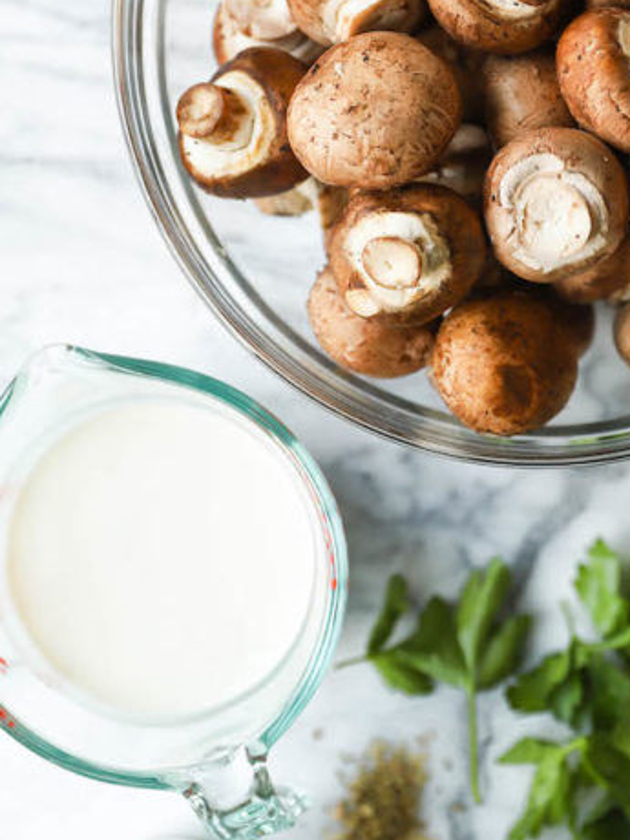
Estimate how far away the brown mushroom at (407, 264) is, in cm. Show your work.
Opposite edges: (327, 255), (487, 255)
True size ≈ 4.0 cm
Size in the image = 487 - 327 = 160 px
Focal length ≈ 2560 px
Depth = focal length * true size / size in the image = 2560 * 4.0 / 160 = 64.0 cm
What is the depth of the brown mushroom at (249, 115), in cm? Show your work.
Opposite edges: (250, 48), (250, 198)
True size ≈ 3.8 cm
Size in the image = 198 - 48 = 150 px
Depth = focal length * true size / size in the image = 2560 * 3.8 / 150 = 64.9 cm
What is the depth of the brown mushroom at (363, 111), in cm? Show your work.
Opposite edges: (287, 110), (463, 110)
True size ≈ 4.3 cm
Size in the image = 463 - 287 = 176 px
Depth = focal length * true size / size in the image = 2560 * 4.3 / 176 = 62.5 cm
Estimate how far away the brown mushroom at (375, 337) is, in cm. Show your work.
Opposite edges: (309, 293), (428, 365)
True size ≈ 3.6 cm
Size in the image = sqrt((428 - 309)^2 + (365 - 293)^2) = 139 px
Depth = focal length * true size / size in the image = 2560 * 3.6 / 139 = 66.3 cm
